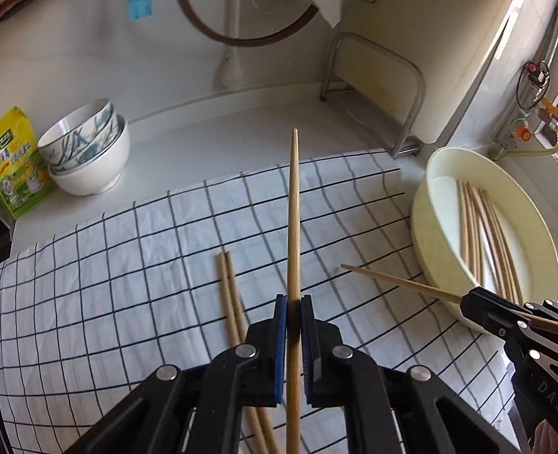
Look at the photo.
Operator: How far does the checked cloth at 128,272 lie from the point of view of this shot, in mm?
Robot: Approx. 243 mm.
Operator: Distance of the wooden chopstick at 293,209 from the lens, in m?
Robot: Approx. 0.150 m.
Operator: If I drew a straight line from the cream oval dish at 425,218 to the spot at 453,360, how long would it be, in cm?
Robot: Approx. 17.1 cm.
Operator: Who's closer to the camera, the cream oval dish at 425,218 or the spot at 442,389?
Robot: The spot at 442,389.
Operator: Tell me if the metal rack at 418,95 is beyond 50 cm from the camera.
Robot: No.
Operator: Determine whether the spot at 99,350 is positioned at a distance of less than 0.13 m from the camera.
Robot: No.
